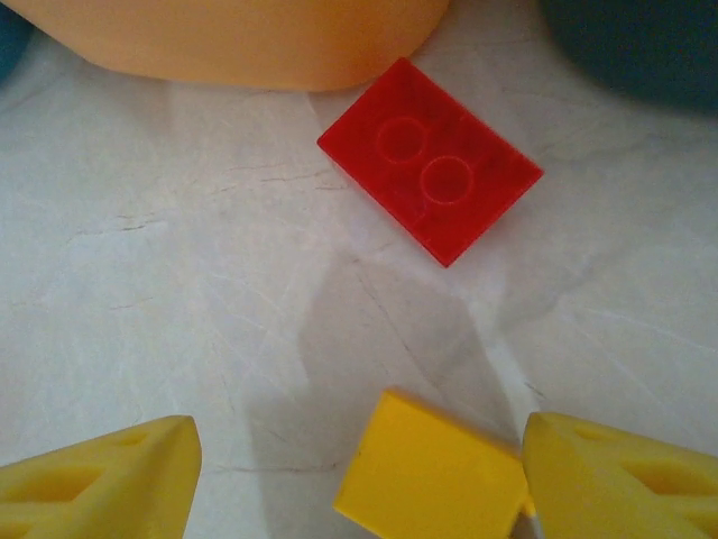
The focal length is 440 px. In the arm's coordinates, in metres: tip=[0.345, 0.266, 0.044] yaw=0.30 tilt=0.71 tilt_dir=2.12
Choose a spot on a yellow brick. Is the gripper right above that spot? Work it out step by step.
Yellow brick: pixel (432, 483)
Where the gripper would land: (372, 428)
Gap right in the picture ≈ 0.014 m
Gap up in the picture ≈ -0.013 m
Picture right, in the arm's axes = (cos(yaw), sin(yaw)) = (cos(0.30), sin(0.30)) = (0.955, 0.296)
Picture up, in the arm's axes = (-sin(yaw), cos(yaw)) = (-0.296, 0.955)
Move = gap right × picture right + gap up × picture up = 0.014 × (0.955, 0.296) + (-0.013) × (-0.296, 0.955) = (0.017, -0.008) m
Goal = tip + move = (0.345, 0.266) + (0.017, -0.008) = (0.362, 0.258) m
Length of the move = √(0.017² + (-0.008)²) = 0.019 m
Lined up (within 0.02 m)? 0.019 < 0.02, so yes
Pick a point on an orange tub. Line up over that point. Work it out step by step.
Orange tub: pixel (236, 39)
Where the gripper would land: (372, 428)
Gap right in the picture ≈ -0.028 m
Gap up in the picture ≈ 0.092 m
Picture right, in the arm's axes = (cos(yaw), sin(yaw)) = (cos(0.30), sin(0.30)) = (0.955, 0.296)
Picture up, in the arm's axes = (-sin(yaw), cos(yaw)) = (-0.296, 0.955)
Move = gap right × picture right + gap up × picture up = -0.028 × (0.955, 0.296) + 0.092 × (-0.296, 0.955) = (-0.054, 0.080) m
Goal = tip + move = (0.345, 0.266) + (-0.054, 0.080) = (0.291, 0.346) m
Length of the move = √((-0.054)² + 0.080²) = 0.097 m
Lined up before the move (within 0.02 m)? 0.097 ≥ 0.02, so no
